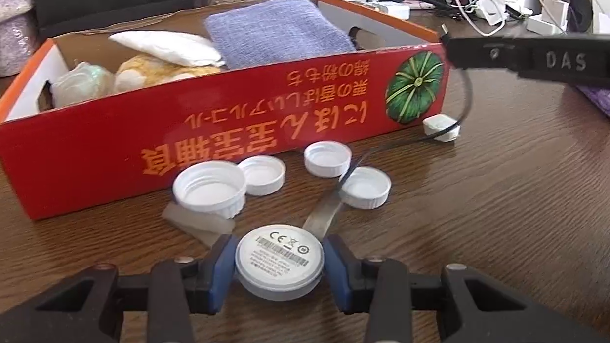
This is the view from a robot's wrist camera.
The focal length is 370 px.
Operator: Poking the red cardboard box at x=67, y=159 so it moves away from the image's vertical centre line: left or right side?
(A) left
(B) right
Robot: (B) right
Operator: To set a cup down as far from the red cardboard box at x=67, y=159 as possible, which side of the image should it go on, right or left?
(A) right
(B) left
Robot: (A) right
